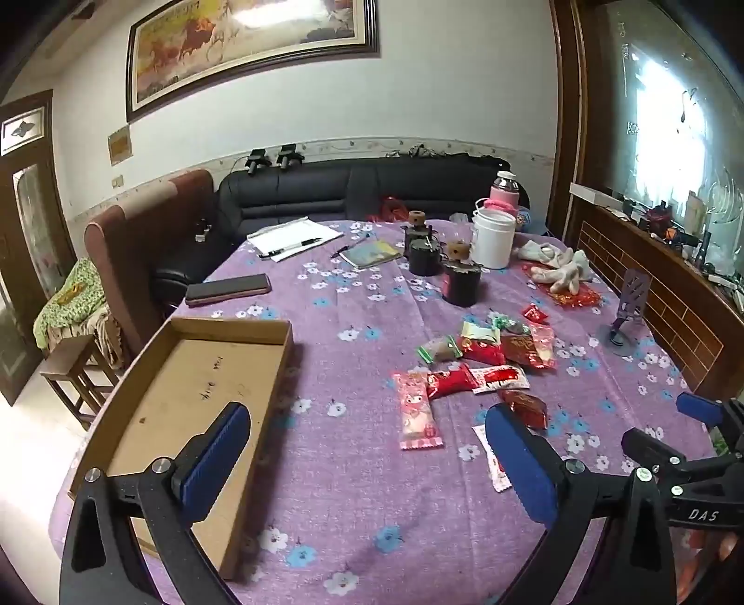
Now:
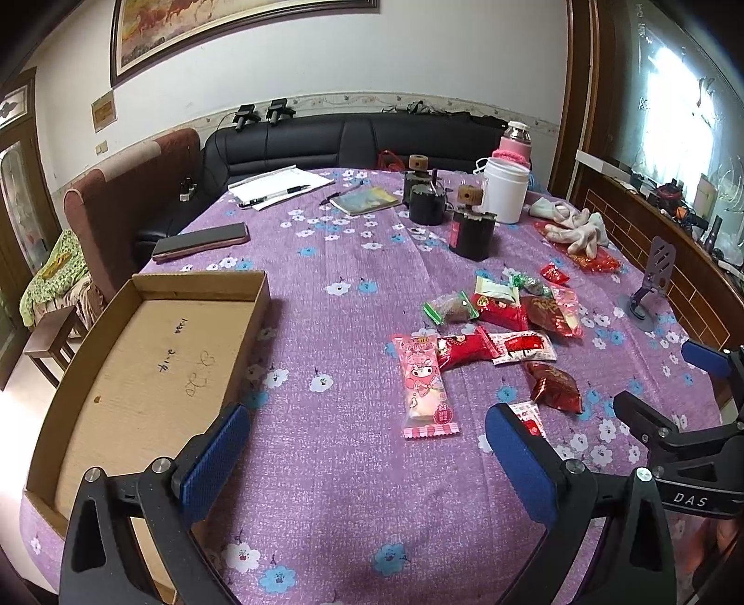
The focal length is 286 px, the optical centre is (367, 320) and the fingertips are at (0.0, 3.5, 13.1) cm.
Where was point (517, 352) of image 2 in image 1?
[493, 383]
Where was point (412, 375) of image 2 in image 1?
[407, 402]
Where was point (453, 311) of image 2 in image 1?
[440, 352]
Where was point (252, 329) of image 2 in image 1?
[281, 368]
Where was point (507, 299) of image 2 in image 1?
[488, 340]
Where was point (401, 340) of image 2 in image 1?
[399, 376]
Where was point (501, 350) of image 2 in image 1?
[480, 382]
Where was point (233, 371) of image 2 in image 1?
[269, 402]
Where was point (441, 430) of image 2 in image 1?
[428, 443]
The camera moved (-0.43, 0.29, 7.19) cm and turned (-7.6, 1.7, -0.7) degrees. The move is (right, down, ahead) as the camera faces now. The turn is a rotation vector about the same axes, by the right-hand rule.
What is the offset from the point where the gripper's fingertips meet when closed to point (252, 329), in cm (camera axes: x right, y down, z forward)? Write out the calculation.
Match in image 1: (281, 368)
Lens distortion: too large to triangulate
Estimated depth ≈ 23.8 cm
Right of the camera ≈ -10.2 cm
Down from the camera ≈ 0.7 cm
Offset = (right, down, depth) - fingertips = (-10.2, 0.7, 23.8) - (0.0, 3.5, 13.1) = (-10.2, -2.8, 10.7) cm
Between the fingers? no
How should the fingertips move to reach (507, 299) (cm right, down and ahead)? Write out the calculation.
Match in image 1: (488, 340)
Lens distortion: too large to triangulate
Estimated depth ≈ 28.9 cm
Right of the camera ≈ 15.4 cm
Down from the camera ≈ -2.3 cm
Offset = (right, down, depth) - fingertips = (15.4, -2.3, 28.9) - (0.0, 3.5, 13.1) = (15.4, -5.8, 15.8) cm
Between the fingers? no
